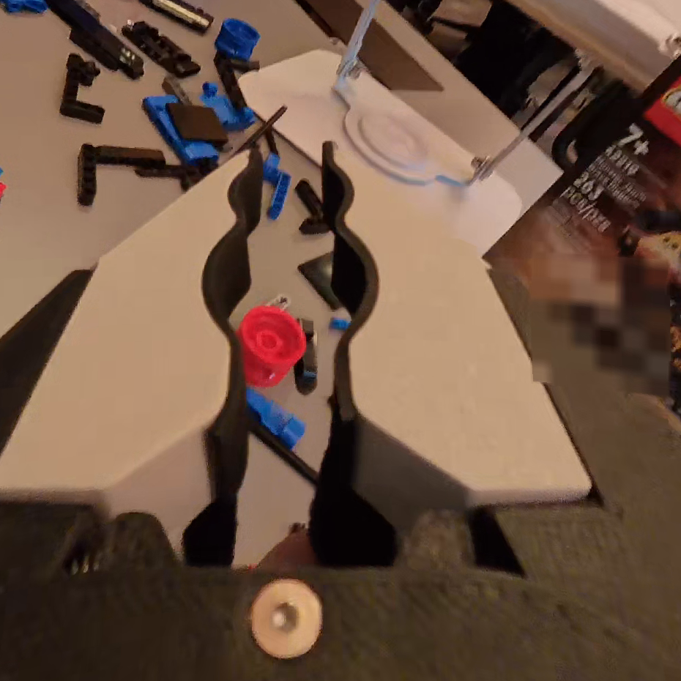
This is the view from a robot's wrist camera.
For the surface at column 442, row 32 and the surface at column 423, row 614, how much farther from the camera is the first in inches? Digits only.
109.1
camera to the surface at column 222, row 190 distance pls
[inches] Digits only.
4.3
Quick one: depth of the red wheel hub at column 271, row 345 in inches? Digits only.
10.6
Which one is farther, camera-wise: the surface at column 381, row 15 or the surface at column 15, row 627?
surface at column 381, row 15
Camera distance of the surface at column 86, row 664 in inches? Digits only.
2.1
